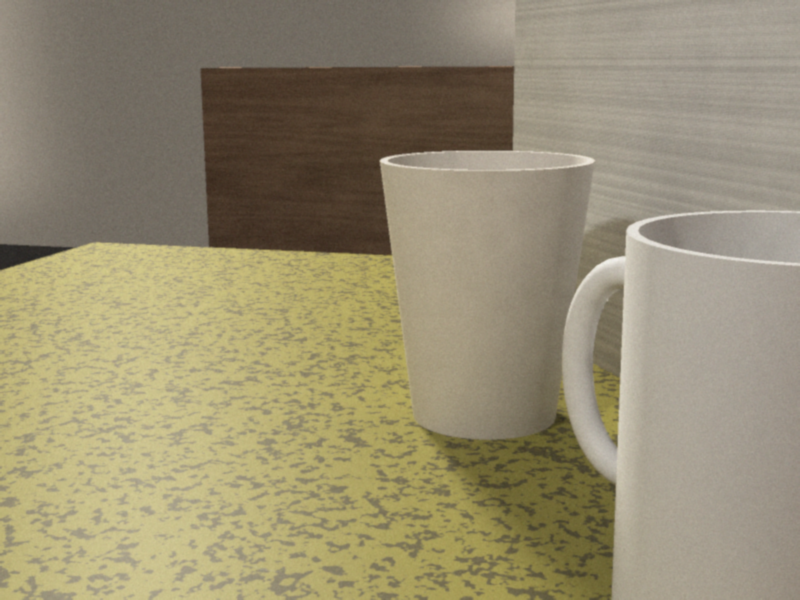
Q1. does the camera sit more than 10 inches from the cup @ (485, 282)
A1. Yes

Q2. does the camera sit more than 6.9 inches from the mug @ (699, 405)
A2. Yes

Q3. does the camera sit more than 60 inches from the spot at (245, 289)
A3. No

